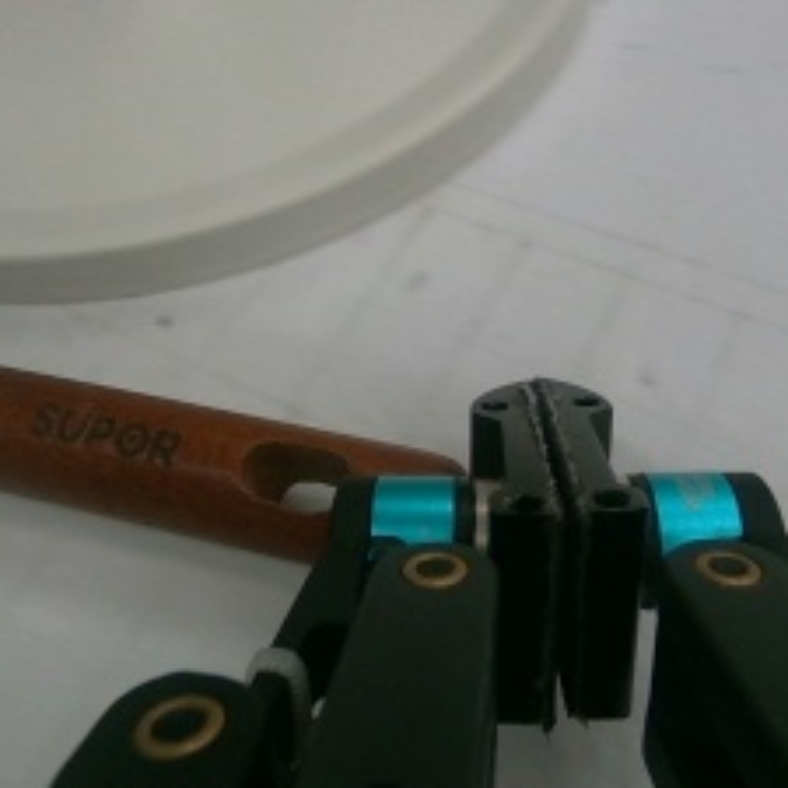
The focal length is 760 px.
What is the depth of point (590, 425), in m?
0.09
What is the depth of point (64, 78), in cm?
14.9
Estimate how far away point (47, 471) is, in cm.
10.6
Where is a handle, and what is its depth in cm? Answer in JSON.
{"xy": [12, 429], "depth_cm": 10.6}
